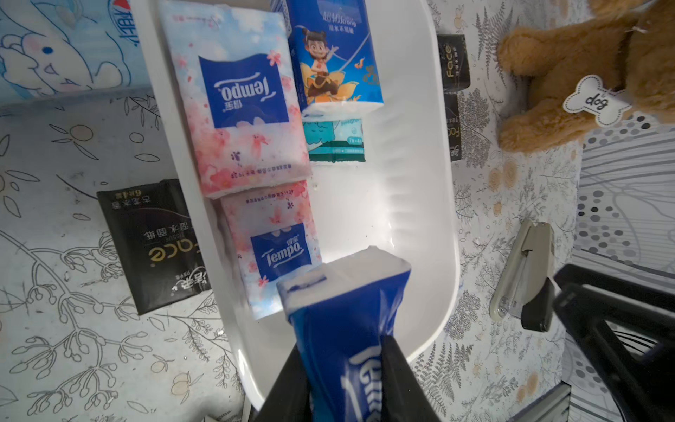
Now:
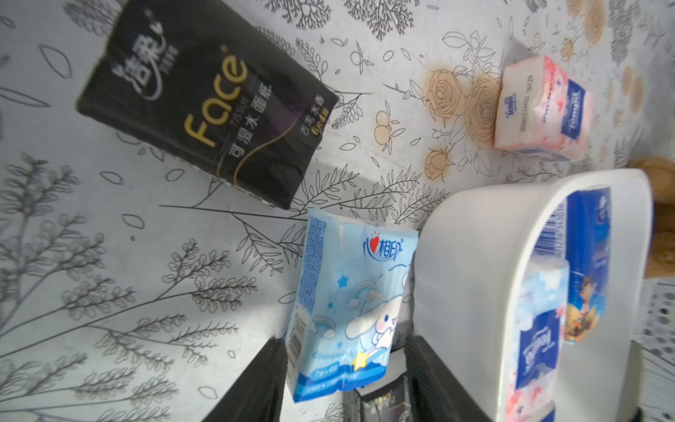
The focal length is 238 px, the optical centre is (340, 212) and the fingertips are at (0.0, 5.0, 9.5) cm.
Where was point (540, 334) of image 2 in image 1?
[252, 80]
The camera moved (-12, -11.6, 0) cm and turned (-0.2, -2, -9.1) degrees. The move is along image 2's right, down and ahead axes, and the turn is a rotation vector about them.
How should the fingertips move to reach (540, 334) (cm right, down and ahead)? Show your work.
Same point in image 1: (252, 80)
Lens distortion: small
With the camera's turn undone = (252, 80) rotated by (0.2, 2, 9.1) degrees = (283, 69)
Parallax in y = 69 - 334 = -265 px
Pixels from centre = 69 - 212 = -143 px
Depth = (focal length * move down - pixels from centre * move ahead) / parallax = (238 * (-11.6) - (-143) * 0) / (-265) = (-2760.8 - 0) / (-265) = -2760.8 / (-265) = 10.4 cm
Right of the camera: about 8.7 cm
Down from the camera: about 5.0 cm
From the fingertips = (right, down, depth) - fingertips = (8.7, 5.0, 10.4) - (0.0, 5.0, 9.5) = (8.7, 0.0, 0.9) cm
Between the fingers? no
